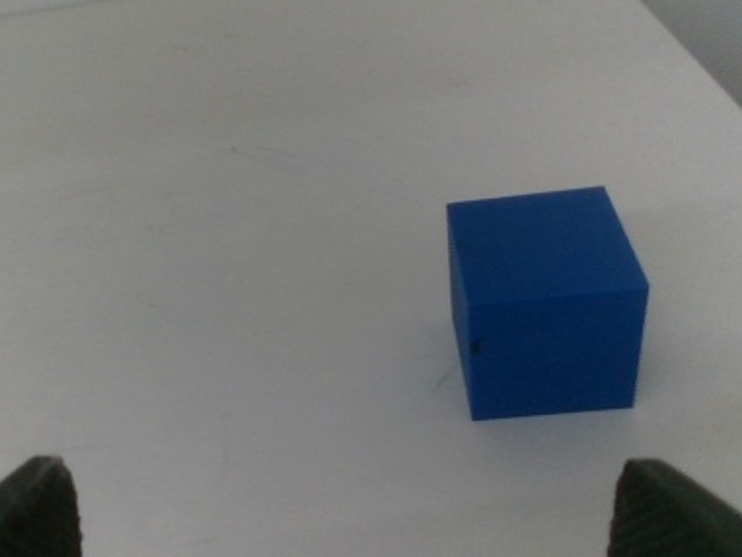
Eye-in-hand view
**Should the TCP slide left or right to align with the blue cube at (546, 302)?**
Hmm, right.

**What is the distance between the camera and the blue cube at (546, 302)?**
Estimated at 0.249m.

